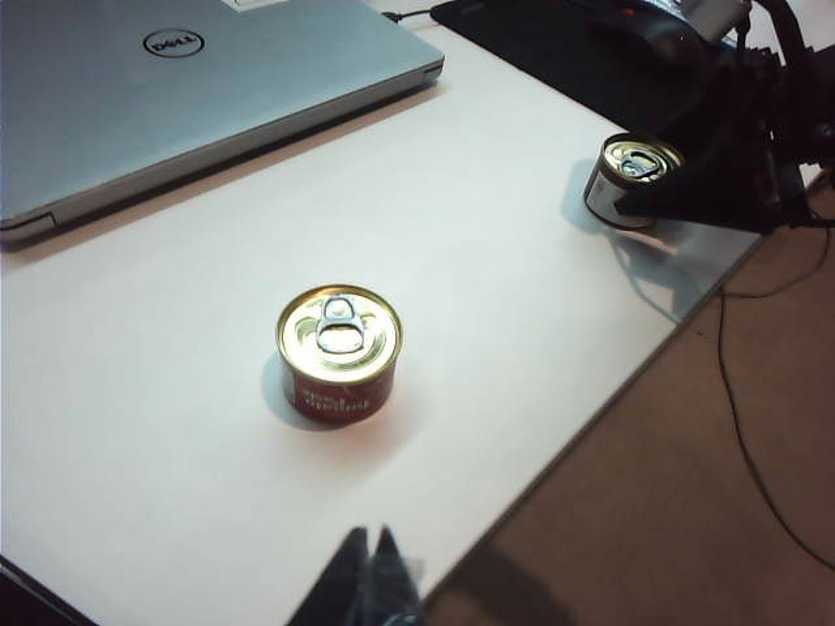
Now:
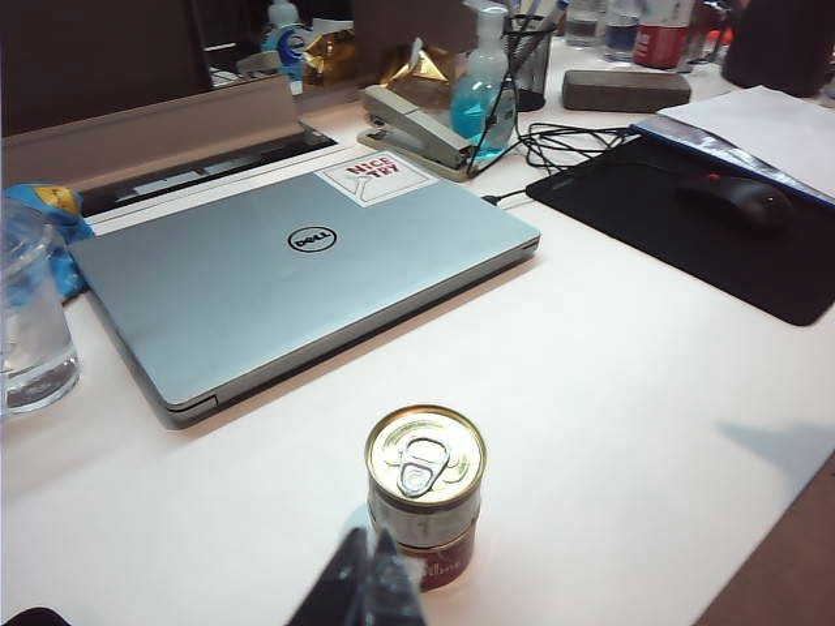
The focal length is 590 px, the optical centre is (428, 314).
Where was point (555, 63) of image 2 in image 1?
out of view
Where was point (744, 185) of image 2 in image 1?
[658, 22]
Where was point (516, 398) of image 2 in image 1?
[408, 230]
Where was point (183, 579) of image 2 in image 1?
[19, 411]
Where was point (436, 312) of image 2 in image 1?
[324, 137]
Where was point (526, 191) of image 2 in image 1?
[431, 12]
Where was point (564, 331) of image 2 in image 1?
[463, 164]
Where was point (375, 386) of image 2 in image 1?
[251, 213]
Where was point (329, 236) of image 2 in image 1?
[194, 41]
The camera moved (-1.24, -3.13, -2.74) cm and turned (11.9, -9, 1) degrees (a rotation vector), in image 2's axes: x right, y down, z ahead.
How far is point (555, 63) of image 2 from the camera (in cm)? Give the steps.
Match in image 1: out of view, so can't triangulate
Depth by eye ≈ 93.7 cm
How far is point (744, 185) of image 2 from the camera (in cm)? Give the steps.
Match in image 1: (658, 22)
Lens distortion: small
Corrected for the turn = (658, 22) rotated by (-11.9, 9, -1) degrees = (745, 142)
Disparity in y = 142 − 185 = -43 px
Pixels from centre = 142 − 314 = -172 px
Depth = (focal length × move down − pixels from centre × move ahead) ÷ disparity = (590 × (-3.13) − (-172) × (-2.74)) ÷ (-43) = (-1846.7 − 471.28) ÷ (-43) = -2317.98 ÷ (-43) = 53.9 cm
